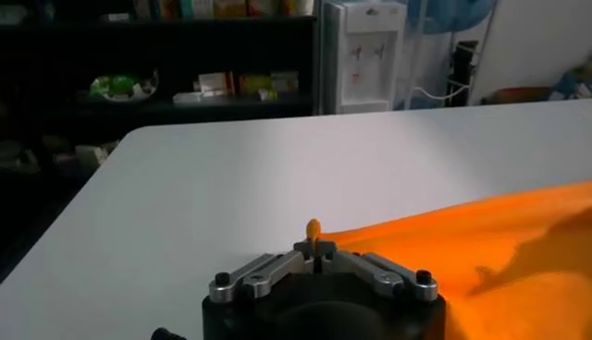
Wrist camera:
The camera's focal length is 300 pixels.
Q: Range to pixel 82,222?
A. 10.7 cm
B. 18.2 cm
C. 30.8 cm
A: C
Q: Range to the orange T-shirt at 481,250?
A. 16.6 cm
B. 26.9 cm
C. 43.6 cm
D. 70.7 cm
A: B
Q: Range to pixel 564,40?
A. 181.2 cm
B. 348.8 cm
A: A
